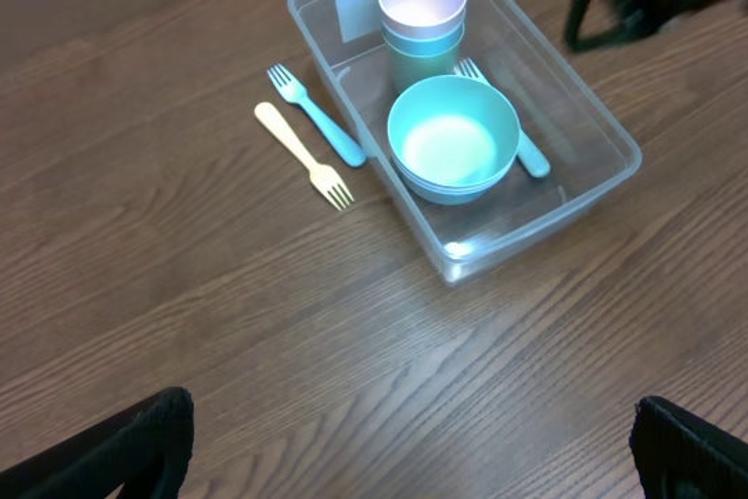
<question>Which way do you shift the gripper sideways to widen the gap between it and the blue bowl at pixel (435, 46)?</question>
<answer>left</answer>
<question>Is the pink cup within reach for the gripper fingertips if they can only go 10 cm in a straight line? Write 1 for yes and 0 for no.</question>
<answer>0</answer>
